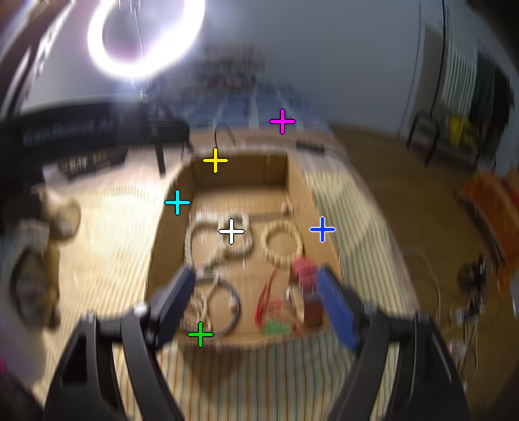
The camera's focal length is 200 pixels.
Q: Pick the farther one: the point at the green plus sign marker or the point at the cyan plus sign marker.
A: The point at the cyan plus sign marker.
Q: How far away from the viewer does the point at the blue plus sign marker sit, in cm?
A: 20.3 centimetres.
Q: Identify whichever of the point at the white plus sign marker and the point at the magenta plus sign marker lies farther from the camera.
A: The point at the magenta plus sign marker.
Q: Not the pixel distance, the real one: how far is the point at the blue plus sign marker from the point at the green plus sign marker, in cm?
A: 16.8 centimetres.
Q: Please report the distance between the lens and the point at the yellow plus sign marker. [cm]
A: 30.5 centimetres.
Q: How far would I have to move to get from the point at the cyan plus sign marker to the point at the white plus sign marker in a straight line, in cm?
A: 8.5 centimetres.
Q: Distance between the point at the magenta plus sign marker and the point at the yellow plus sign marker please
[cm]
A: 42.8 centimetres.
